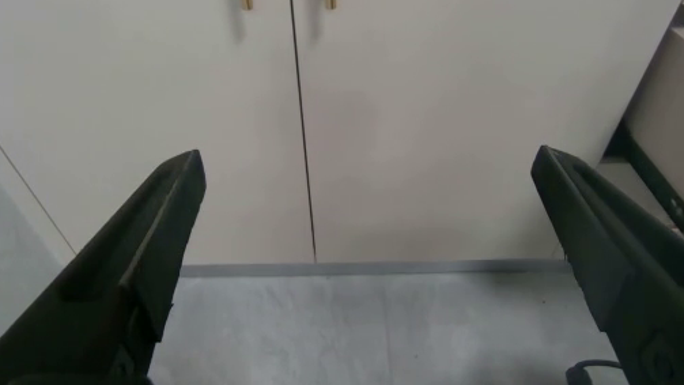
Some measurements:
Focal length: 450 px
The segment joining point (309, 4) and the cabinet doors seen at (449, 83) has a length of 0.184 m.
The range from the camera to the cabinet doors seen at (449, 83) is 0.519 m.
Point (356, 313) and point (676, 151) are 0.527 m apart.
